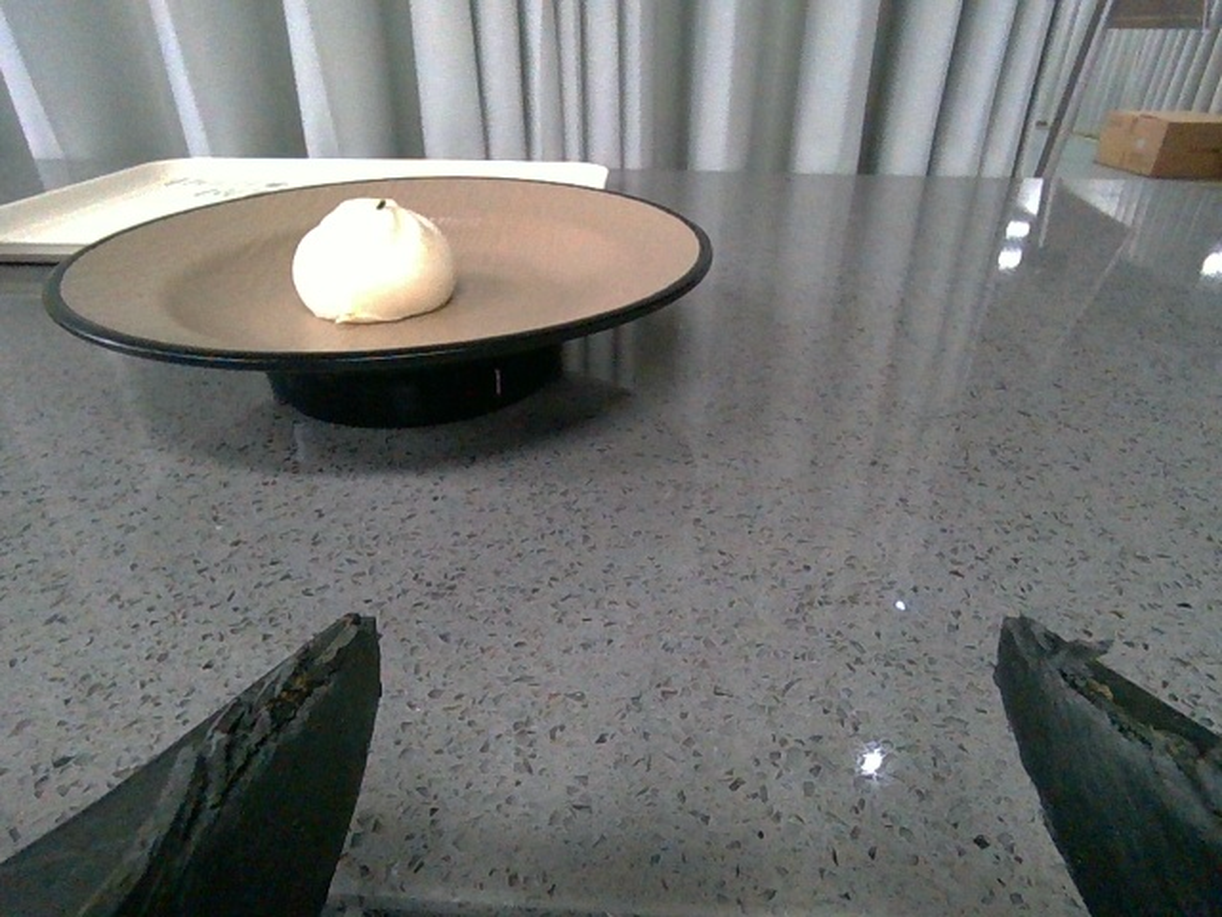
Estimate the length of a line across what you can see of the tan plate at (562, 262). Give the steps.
Actual size ~ 21.4 cm
Edge pixels: (46, 293), (711, 254)
Size in the image = sqrt((711 - 46)**2 + (293 - 254)**2) = 666 px
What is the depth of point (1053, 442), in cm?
25.3
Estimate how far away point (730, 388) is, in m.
0.288
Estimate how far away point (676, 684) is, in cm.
16.0
